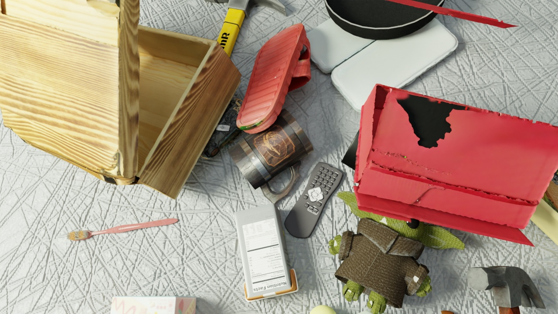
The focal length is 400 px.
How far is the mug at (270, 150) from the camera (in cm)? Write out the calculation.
Opposite edges: (246, 179), (307, 135)
True size across the view ≈ 11.6 cm
Apparent size = √((307 − 246)² + (179 − 135)²) = 75 px
Depth = focal length × true size ÷ apparent size = 400 × 11.6 ÷ 75 = 61.9 cm
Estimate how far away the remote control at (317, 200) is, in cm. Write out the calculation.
Opposite edges: (332, 166), (292, 236)
True size across the view ≈ 12.3 cm
Apparent size = √((332 − 292)² + (236 − 166)²) = 81 px
Depth = focal length × true size ÷ apparent size = 400 × 12.3 ÷ 81 = 60.7 cm
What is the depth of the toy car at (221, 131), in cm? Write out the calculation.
Opposite edges: (240, 99), (208, 159)
True size across the view ≈ 11.1 cm
Apparent size = √((240 − 208)² + (159 − 99)²) = 68 px
Depth = focal length × true size ÷ apparent size = 400 × 11.1 ÷ 68 = 65.3 cm
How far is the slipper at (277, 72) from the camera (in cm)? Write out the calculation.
Opposite edges: (307, 38), (236, 124)
True size across the view ≈ 17.9 cm
Apparent size = √((307 − 236)² + (124 − 38)²) = 112 px
Depth = focal length × true size ÷ apparent size = 400 × 17.9 ÷ 112 = 63.9 cm
